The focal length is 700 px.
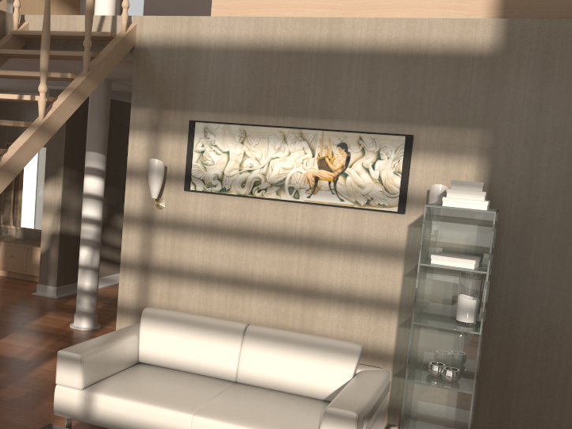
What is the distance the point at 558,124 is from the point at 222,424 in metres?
2.53

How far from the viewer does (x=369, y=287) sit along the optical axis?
451 cm

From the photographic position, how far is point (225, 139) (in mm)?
4767

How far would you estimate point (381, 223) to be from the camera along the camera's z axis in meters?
4.47

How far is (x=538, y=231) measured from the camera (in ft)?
13.7

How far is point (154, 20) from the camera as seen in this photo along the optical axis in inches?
194

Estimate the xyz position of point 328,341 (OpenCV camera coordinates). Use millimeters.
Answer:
(253, 754, 4175)

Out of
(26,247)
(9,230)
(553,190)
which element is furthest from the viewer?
(9,230)

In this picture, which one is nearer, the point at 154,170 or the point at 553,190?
the point at 553,190

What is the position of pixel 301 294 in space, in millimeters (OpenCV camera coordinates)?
(104, 531, 4653)

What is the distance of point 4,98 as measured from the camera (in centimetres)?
435

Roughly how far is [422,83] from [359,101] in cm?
40

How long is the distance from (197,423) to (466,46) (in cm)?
268

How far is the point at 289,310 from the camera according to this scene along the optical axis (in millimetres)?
4686

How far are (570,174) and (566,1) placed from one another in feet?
3.41

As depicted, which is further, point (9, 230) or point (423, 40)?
point (9, 230)

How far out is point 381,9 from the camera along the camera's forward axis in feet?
15.2

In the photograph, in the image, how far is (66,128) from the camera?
785cm

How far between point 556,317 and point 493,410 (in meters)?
0.68

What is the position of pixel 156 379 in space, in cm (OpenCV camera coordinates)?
(-78, 99, 417)

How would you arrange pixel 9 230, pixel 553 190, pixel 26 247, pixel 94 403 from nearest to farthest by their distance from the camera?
1. pixel 94 403
2. pixel 553 190
3. pixel 26 247
4. pixel 9 230

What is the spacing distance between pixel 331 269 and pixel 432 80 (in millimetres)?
1333

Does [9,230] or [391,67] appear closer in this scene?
[391,67]
